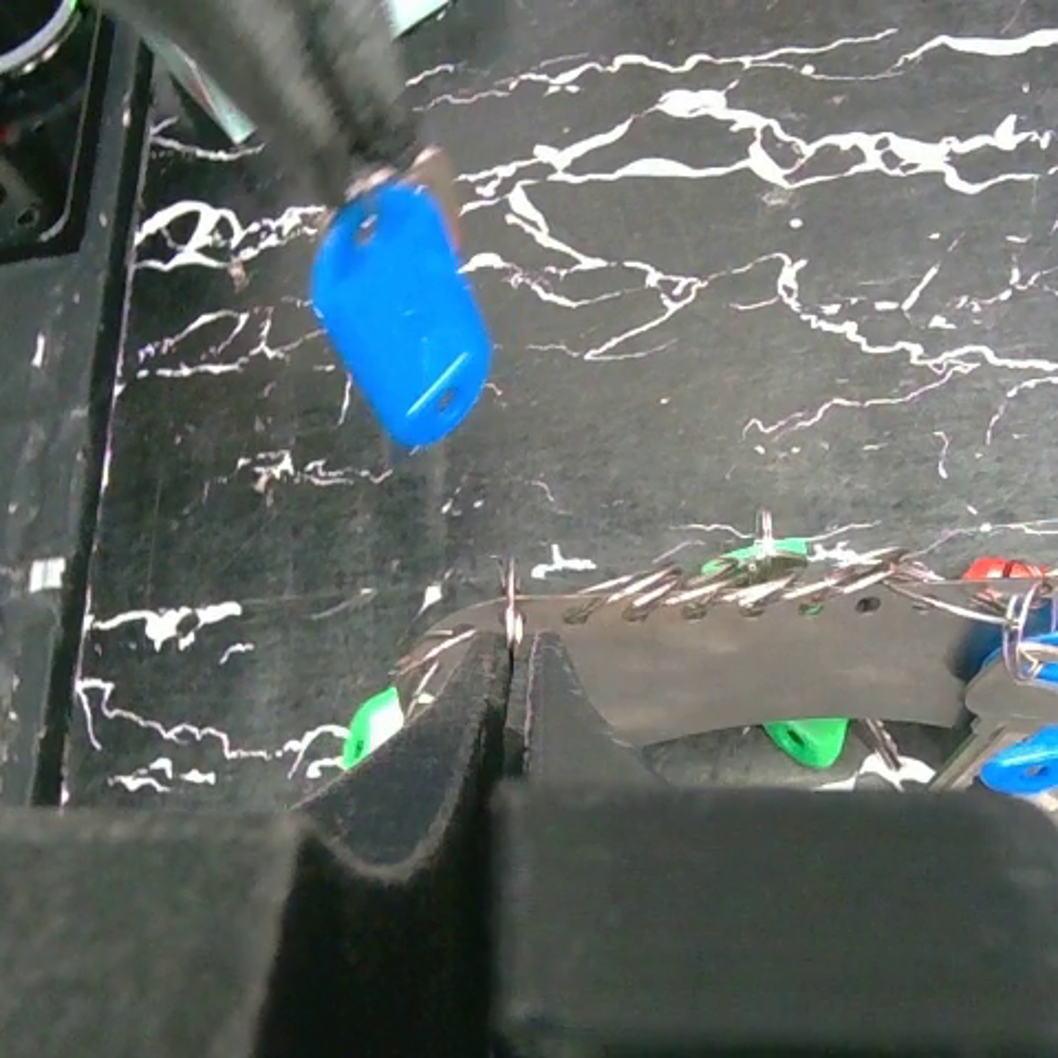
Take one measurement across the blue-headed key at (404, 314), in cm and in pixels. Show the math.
Actual span ~ 1.9 cm
Endpoints: (332, 342), (470, 290)
Span in pixels = sqrt((470 - 332)**2 + (342 - 290)**2) = 147 px
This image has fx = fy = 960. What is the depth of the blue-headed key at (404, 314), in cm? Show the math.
Depth = focal length * actual span / span in pixels = 960 * 1.9 / 147 = 12.4 cm
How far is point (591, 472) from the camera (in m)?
0.26
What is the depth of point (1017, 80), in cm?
29.0
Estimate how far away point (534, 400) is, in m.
0.27
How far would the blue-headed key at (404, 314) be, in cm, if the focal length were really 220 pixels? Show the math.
Depth = focal length * actual span / span in pixels = 220 * 1.9 / 147 = 2.8 cm
